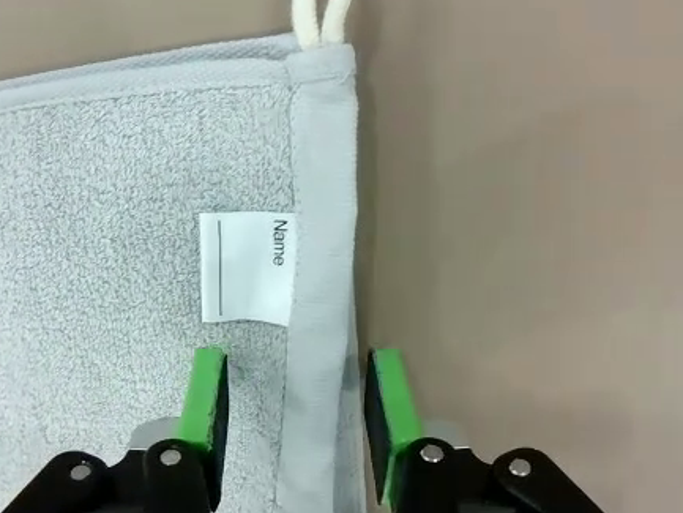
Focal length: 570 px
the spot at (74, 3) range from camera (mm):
141
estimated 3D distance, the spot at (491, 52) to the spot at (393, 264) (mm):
64
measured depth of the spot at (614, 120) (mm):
146
